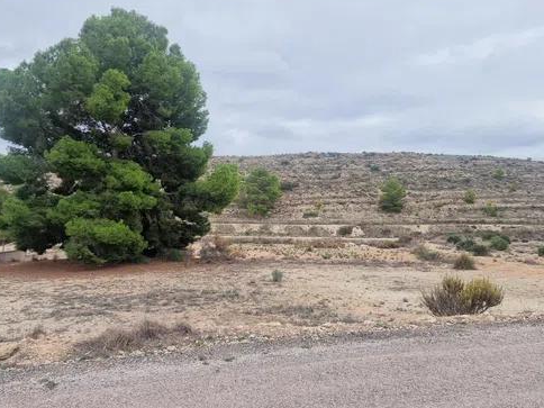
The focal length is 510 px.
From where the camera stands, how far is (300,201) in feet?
227

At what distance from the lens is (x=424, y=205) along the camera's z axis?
209 ft

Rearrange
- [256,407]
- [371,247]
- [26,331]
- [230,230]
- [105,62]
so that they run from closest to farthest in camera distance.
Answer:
[256,407], [26,331], [105,62], [371,247], [230,230]

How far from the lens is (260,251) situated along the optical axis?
28.8m

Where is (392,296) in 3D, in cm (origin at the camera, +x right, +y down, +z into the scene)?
(317, 243, 1352)

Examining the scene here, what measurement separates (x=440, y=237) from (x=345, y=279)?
91.9 feet

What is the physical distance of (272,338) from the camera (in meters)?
6.60

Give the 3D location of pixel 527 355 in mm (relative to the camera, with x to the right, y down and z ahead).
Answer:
(2852, 1696, 5774)

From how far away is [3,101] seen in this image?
19732 millimetres

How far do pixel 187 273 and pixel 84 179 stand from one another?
5.96 meters

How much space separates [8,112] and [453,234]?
36.1 m

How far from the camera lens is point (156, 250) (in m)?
22.3

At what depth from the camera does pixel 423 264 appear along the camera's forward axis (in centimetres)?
2243

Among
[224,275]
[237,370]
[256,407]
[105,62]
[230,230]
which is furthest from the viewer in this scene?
[230,230]

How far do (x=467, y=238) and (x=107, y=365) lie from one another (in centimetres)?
3714

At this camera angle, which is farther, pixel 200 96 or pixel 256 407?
pixel 200 96

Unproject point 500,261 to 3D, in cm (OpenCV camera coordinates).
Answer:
(1103, 278, 2506)

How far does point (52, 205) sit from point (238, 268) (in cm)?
809

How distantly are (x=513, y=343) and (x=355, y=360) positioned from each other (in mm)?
2136

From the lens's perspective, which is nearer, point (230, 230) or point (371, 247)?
point (371, 247)

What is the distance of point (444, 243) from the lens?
123 ft

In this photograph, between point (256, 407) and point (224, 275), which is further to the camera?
point (224, 275)

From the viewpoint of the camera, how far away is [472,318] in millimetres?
7987
